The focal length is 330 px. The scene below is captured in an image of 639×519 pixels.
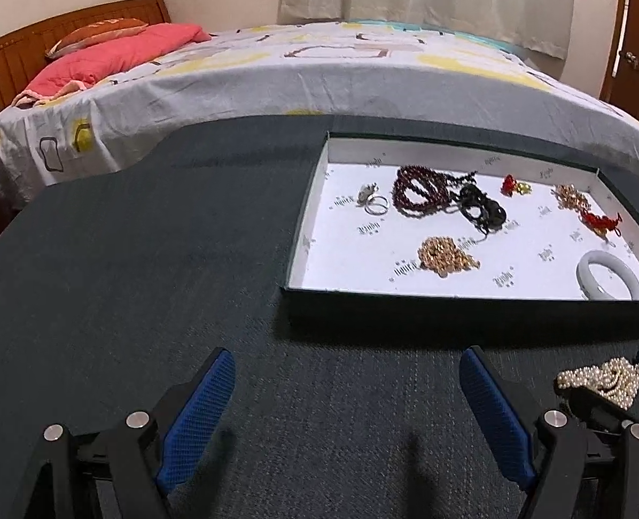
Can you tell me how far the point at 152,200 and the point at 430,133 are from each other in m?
0.370

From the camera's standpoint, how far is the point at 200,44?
3.589 feet

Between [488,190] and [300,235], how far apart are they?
0.666ft

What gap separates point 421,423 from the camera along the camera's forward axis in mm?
143

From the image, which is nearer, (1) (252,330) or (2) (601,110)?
(1) (252,330)

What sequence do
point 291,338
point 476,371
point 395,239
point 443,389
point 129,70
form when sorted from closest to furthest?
point 476,371 → point 443,389 → point 291,338 → point 395,239 → point 129,70

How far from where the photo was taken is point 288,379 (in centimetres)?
16.5

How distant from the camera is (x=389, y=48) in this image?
64.9 cm

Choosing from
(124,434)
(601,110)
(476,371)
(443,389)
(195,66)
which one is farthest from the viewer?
(195,66)

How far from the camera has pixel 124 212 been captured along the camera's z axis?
291 mm

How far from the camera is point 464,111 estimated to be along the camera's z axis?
1.518 feet

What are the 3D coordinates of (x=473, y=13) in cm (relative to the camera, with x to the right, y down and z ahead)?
(78.0, -132.4, 124.6)

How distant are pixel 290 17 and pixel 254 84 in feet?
4.798

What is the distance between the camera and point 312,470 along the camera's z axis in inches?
5.11

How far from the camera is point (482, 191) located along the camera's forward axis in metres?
0.290

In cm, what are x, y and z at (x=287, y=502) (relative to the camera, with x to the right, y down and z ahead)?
(-1.7, 10.8, 11.8)

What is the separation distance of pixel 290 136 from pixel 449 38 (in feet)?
4.381

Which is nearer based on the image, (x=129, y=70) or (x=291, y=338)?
(x=291, y=338)

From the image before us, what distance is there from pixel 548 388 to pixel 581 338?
0.172ft

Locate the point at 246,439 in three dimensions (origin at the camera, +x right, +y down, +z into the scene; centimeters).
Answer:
(-3.8, 8.7, 14.2)

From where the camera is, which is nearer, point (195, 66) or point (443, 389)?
point (443, 389)

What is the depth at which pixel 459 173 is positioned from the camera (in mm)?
315

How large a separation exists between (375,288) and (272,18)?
1.991m
